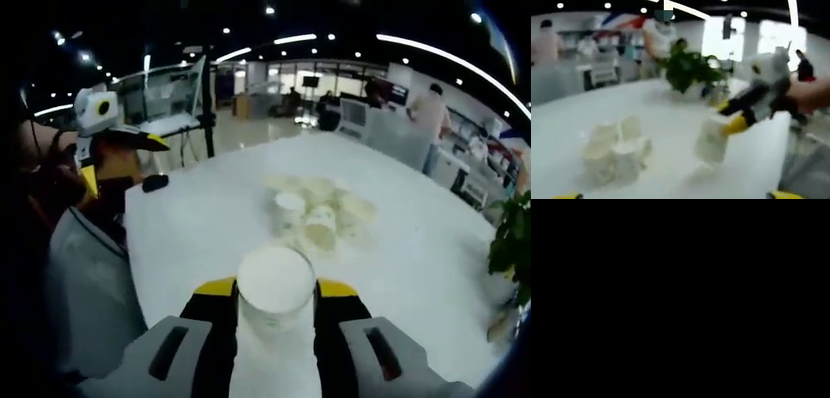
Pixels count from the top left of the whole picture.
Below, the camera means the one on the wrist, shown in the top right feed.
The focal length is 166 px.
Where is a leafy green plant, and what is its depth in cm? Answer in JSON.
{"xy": [691, 70], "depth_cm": 80.7}
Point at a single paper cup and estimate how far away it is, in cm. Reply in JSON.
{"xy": [711, 142], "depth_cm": 30.6}
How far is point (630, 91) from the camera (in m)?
1.086
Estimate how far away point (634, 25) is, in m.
4.992
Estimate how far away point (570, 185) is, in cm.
32.5
